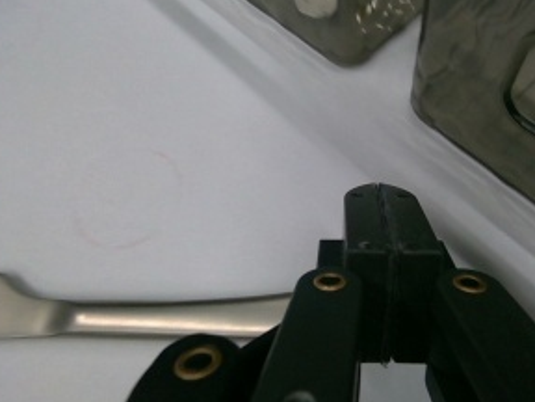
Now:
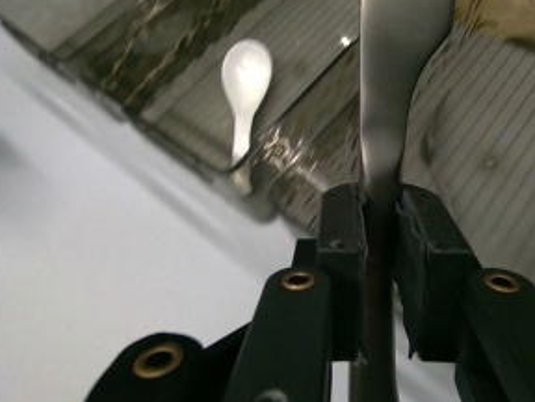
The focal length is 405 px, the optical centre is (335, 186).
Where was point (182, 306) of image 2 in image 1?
[185, 180]
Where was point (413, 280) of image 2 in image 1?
on the gripper
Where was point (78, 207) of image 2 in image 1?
[36, 16]
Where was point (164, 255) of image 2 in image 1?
[164, 98]
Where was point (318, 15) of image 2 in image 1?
out of view
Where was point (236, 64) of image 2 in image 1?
out of view
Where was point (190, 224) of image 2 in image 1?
[215, 56]
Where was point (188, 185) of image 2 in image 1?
[220, 2]
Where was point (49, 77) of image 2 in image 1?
out of view
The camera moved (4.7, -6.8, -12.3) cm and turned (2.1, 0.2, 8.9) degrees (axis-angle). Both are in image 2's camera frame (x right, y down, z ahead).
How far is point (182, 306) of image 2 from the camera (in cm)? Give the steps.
Same point in image 1: (185, 180)
Lens distortion: small
With the camera's turn undone = (185, 180) rotated by (-2.1, -0.2, -8.9) degrees = (185, 218)
Disparity in y = 218 - 306 = -88 px
Pixels from centre = 218 - 186 = 32 px
Depth = (focal length * move down - pixels from centre * move ahead) / disparity = (405 * (-6.8) - 32 * (-12.3)) / (-88) = (-2754 - (-393.6)) / (-88) = -2360.4 / (-88) = 26.8 cm
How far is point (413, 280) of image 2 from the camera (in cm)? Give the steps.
Same point in image 1: it moves with the camera, so can't triangulate
Estimated depth: about 7.7 cm
